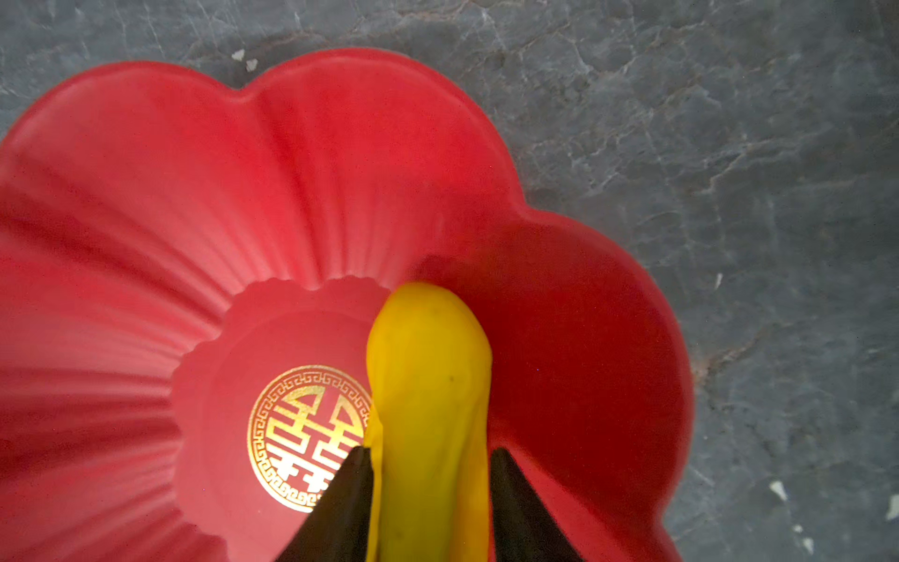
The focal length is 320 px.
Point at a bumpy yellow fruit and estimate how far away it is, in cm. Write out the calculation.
Location: (429, 359)
Edges: (368, 422), (486, 423)
Span in pixels = √((486 − 368)² + (423 − 422)²) = 118 px
Physical span ≈ 3.4 cm
Depth = focal length × physical span ÷ span in pixels = 320 × 3.4 ÷ 118 = 9.2 cm
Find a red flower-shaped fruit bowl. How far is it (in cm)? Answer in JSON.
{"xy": [217, 225], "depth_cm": 12.1}
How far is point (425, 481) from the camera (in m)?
0.08
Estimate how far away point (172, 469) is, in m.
0.14
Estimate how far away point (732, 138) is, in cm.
13.3
